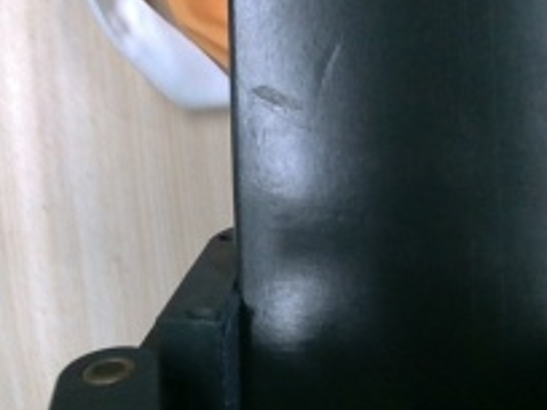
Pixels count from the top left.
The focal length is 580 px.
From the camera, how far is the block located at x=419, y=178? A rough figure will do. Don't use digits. Seventy-six millimetres.
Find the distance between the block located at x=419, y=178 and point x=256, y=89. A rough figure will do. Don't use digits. Twenty-five millimetres.
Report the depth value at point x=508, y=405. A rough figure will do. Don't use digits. Seventy-four millimetres.
